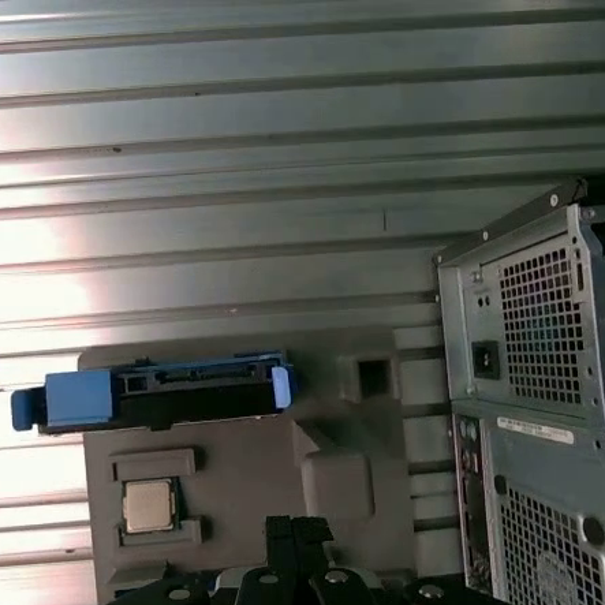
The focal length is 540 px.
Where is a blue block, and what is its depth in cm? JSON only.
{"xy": [77, 395], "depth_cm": 21.6}
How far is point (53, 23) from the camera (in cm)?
38.6
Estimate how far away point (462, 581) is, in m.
0.375
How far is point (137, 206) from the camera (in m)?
0.384
